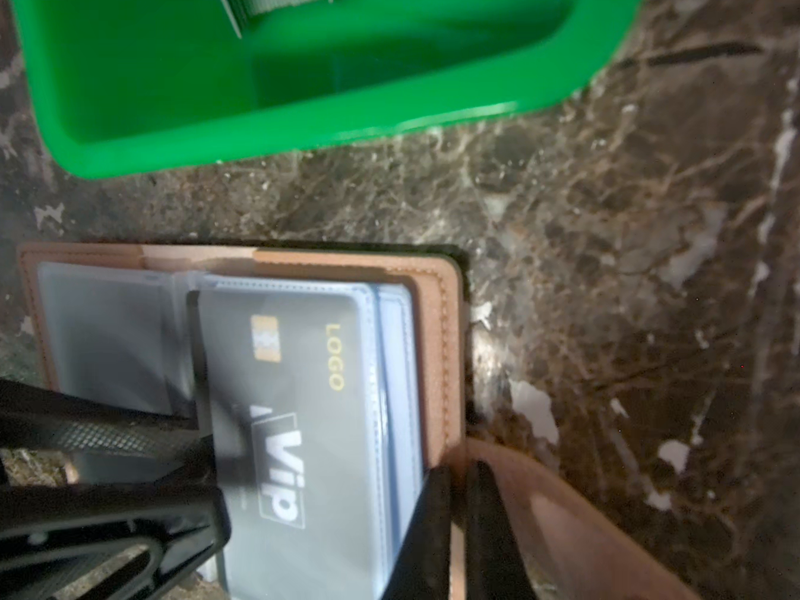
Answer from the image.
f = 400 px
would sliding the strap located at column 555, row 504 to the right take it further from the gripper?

yep

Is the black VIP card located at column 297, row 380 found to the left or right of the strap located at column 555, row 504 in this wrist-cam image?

left

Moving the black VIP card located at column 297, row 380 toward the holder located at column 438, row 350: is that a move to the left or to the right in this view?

right

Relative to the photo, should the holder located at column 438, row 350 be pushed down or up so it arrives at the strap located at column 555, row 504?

down

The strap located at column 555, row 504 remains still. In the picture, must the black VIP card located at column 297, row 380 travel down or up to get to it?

down

